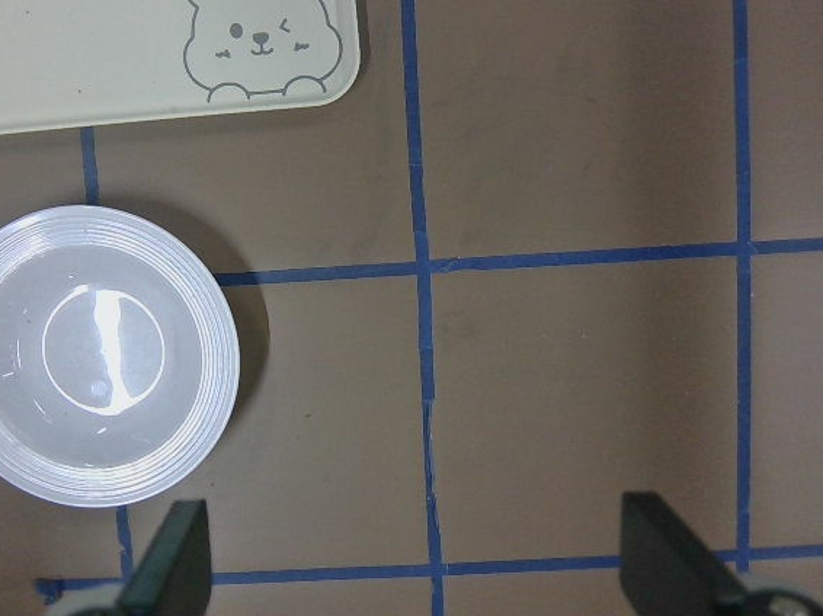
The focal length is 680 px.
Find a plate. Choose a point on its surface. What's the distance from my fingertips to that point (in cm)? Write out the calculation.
Where the fingertips would meet: at (410, 510), depth ≈ 16.0 cm
Plate: at (87, 339), depth ≈ 51.6 cm
Forward = object depth − fingertip depth = 51.6 − 16.0 = 35.6 cm
Right of the fingertips ≈ -22.0 cm
Down from the fingertips ≈ -0.3 cm
Total distance = √(forward² + right² + down²) = √(35.6² + (-22.0)² + (-0.3)²) = 41.9 cm
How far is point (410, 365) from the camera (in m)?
0.519
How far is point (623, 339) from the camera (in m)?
0.511
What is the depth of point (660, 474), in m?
0.523
